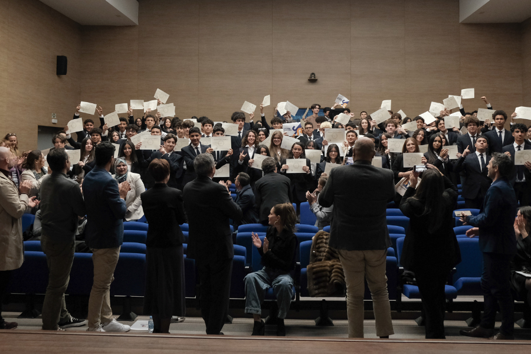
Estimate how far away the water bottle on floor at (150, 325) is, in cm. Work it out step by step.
Endpoints: (150, 315), (150, 333)
Physical span ≈ 13.7 cm
Span in the image = 333 - 315 = 18 px
Focal length ≈ 450 px
Depth = focal length · physical span / span in the image = 450 · 13.7 / 18 = 342.5 cm
